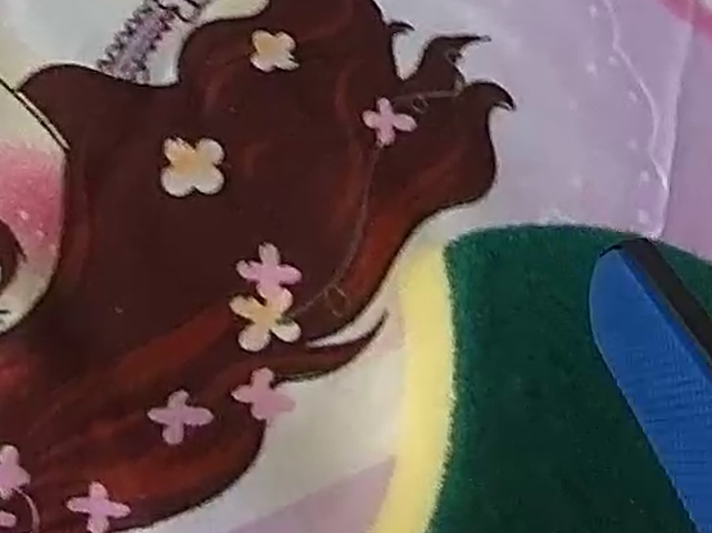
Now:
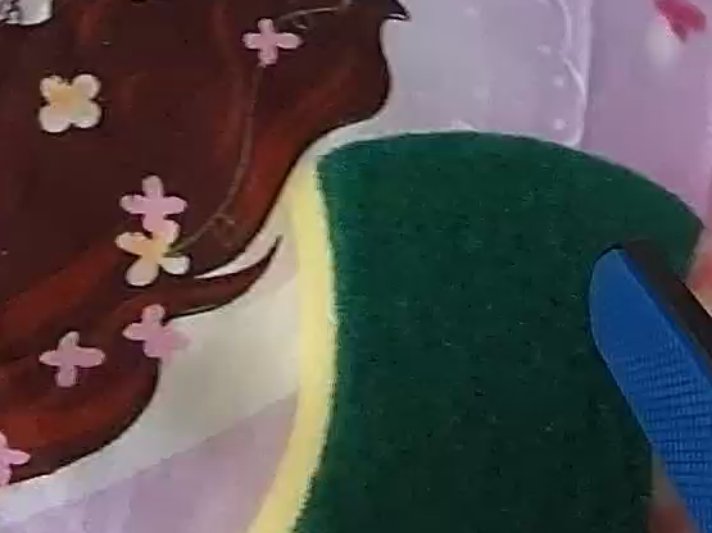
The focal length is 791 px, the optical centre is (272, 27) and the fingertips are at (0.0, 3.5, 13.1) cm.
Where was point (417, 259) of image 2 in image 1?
[531, 341]
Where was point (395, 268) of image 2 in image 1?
[511, 349]
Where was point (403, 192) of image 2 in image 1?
[523, 279]
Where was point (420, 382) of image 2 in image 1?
[525, 454]
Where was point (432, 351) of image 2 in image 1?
[537, 427]
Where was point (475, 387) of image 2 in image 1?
[573, 461]
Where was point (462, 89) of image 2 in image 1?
[559, 178]
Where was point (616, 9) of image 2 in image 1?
[697, 109]
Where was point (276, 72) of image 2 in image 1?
[392, 152]
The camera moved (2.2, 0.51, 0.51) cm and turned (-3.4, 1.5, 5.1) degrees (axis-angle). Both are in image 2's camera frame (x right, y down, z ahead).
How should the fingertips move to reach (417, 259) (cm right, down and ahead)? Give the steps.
In image 1: (531, 341)
Lens distortion: too large to triangulate
Depth: about 12.0 cm
Right of the camera: about 2.3 cm
Down from the camera: about 3.7 cm
From the fingertips = (right, down, depth) - fingertips = (2.3, 3.7, 12.0) - (0.0, 3.5, 13.1) = (2.3, 0.2, -1.1) cm
Would closing now pinch that exact spot? maybe
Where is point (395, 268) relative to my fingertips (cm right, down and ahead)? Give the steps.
In image 1: (511, 349)
Lens distortion: too large to triangulate
Depth: about 11.9 cm
Right of the camera: about 1.9 cm
Down from the camera: about 3.8 cm
From the fingertips = (right, down, depth) - fingertips = (1.9, 3.8, 11.9) - (0.0, 3.5, 13.1) = (1.9, 0.3, -1.2) cm
Would closing now pinch that exact spot? yes
